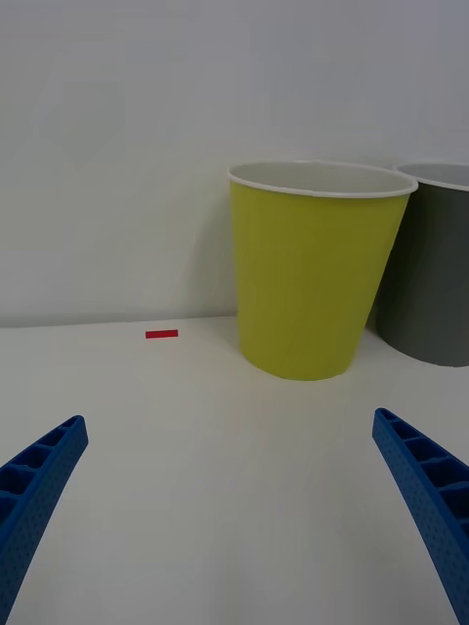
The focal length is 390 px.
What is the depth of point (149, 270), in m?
0.56
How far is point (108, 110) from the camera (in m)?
0.45
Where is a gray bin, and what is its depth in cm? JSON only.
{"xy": [424, 291], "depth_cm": 47.7}
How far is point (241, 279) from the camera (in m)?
0.45
